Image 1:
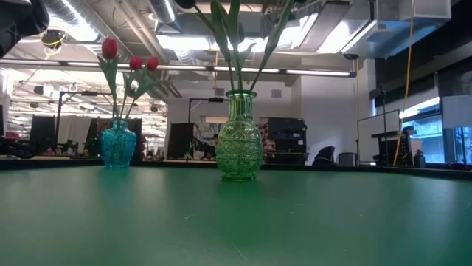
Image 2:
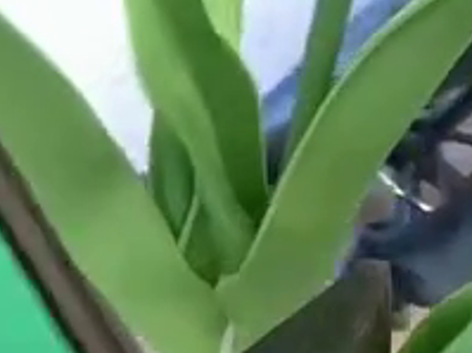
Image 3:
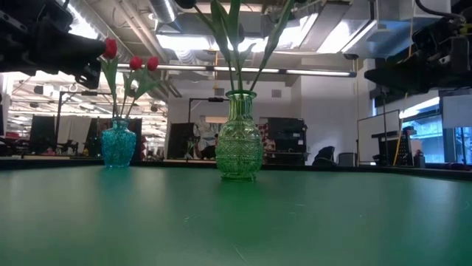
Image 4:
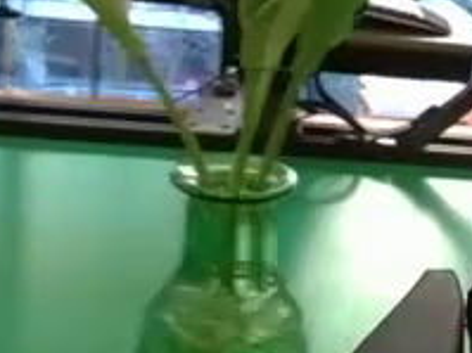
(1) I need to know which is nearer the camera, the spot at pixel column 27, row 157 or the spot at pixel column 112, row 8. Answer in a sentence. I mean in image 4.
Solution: The spot at pixel column 27, row 157 and the spot at pixel column 112, row 8 differ in depth, and the closer of them is the spot at pixel column 112, row 8.
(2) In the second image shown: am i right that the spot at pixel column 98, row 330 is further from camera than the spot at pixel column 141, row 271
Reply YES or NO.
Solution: YES
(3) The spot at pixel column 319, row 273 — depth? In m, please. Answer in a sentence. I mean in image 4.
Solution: The camera is separated from the spot at pixel column 319, row 273 by 0.549 meters.
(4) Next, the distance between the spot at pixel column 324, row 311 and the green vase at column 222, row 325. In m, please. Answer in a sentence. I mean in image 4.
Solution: Measured point to point, the spot at pixel column 324, row 311 and the green vase at column 222, row 325 are 0.194 meters apart.
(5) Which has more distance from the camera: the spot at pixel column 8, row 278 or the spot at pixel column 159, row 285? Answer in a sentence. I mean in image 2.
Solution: Between the spot at pixel column 159, row 285 and the spot at pixel column 8, row 278, the object deeper in the scene is the spot at pixel column 8, row 278.
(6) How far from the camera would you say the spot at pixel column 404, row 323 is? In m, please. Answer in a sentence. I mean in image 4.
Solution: Seen from the camera, the spot at pixel column 404, row 323 lies at a depth of 0.079 meters.
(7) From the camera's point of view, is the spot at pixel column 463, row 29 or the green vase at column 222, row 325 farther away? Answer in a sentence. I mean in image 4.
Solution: Of the green vase at column 222, row 325 and the spot at pixel column 463, row 29, the one with the larger depth is the spot at pixel column 463, row 29.
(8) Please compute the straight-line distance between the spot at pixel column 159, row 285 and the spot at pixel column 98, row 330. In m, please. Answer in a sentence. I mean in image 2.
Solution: The spot at pixel column 159, row 285 and the spot at pixel column 98, row 330 sit about 0.206 meters from each other.
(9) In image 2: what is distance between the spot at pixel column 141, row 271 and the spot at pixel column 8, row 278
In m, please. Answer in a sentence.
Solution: The distance of the spot at pixel column 141, row 271 from the spot at pixel column 8, row 278 is about 0.210 meters.
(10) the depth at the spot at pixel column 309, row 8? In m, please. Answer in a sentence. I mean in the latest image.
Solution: The spot at pixel column 309, row 8 appears at a camera distance of 0.267 meters.
